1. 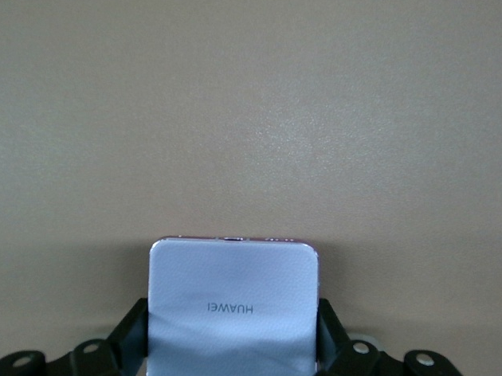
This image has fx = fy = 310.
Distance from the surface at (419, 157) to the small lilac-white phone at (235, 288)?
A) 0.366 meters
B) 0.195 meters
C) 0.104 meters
C
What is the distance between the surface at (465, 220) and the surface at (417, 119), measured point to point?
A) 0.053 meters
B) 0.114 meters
A
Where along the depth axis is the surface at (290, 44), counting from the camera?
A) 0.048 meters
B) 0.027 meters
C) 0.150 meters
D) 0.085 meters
C
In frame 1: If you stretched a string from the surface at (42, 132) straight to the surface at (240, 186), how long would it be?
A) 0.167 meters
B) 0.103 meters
B
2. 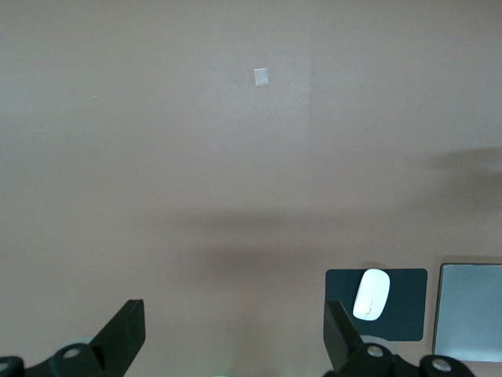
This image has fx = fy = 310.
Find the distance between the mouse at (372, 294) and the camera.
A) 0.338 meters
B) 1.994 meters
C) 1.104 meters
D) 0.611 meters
D
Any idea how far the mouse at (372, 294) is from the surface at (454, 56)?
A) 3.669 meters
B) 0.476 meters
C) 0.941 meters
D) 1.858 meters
B
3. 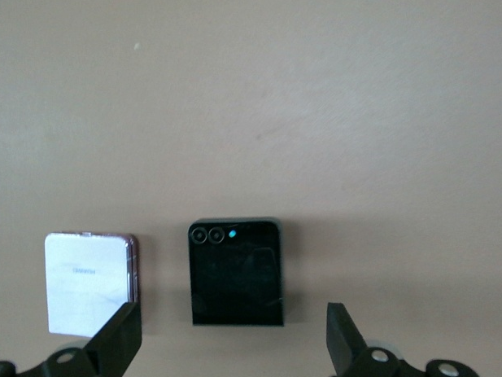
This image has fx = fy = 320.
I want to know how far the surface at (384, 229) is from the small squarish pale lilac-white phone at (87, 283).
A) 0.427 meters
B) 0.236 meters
B
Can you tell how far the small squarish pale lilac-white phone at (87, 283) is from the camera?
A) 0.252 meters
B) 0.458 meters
A
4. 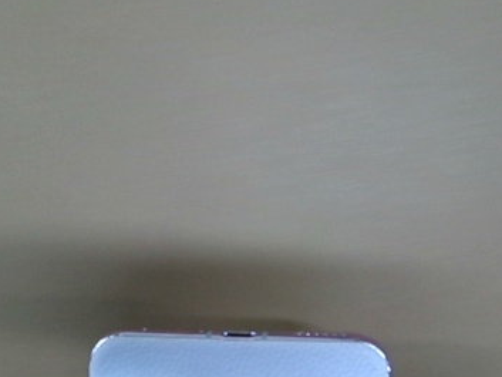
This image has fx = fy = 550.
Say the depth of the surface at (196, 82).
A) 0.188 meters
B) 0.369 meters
A
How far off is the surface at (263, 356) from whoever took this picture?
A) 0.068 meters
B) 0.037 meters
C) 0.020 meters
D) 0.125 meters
D
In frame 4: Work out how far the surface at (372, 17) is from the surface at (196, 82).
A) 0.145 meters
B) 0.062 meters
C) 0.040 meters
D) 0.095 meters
B
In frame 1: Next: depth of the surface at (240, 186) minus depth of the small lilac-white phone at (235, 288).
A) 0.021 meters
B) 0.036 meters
A
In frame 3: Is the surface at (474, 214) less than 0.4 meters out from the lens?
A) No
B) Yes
B
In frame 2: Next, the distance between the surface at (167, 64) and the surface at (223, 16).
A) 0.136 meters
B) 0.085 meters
A
